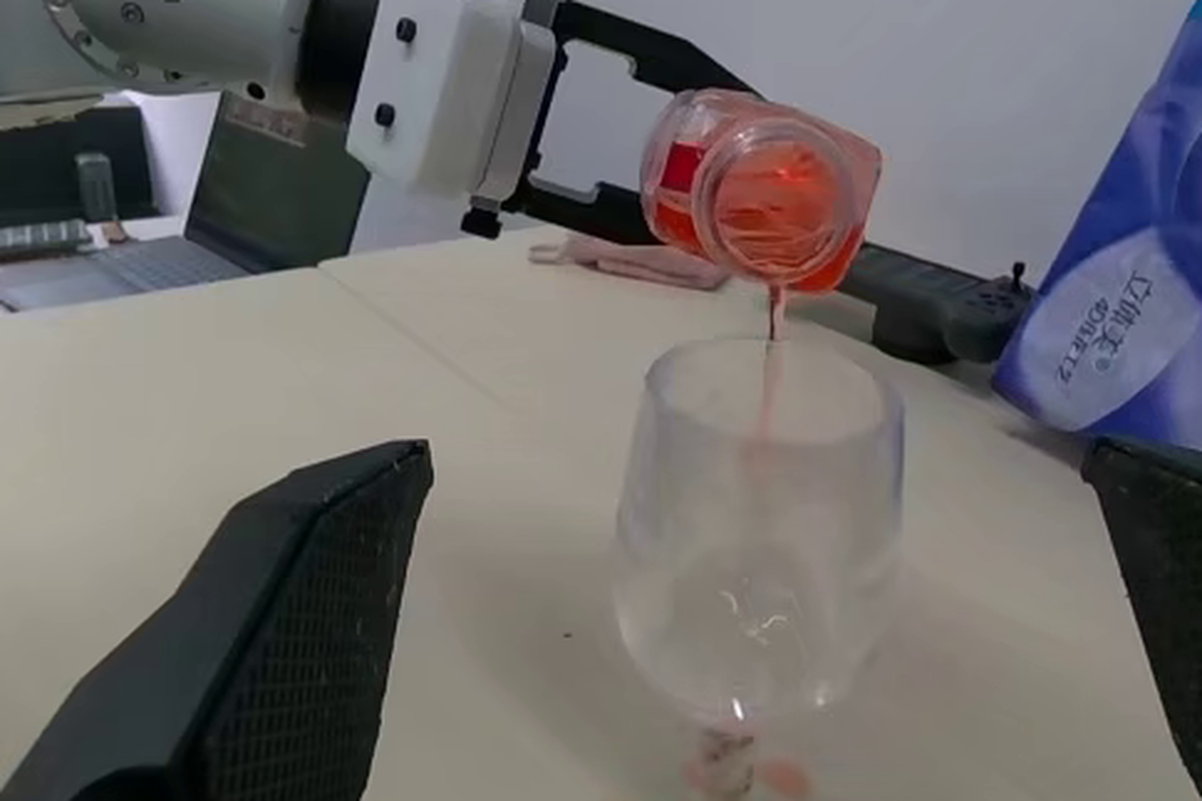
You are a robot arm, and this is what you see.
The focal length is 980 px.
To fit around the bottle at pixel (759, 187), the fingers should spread 4.5 centimeters.
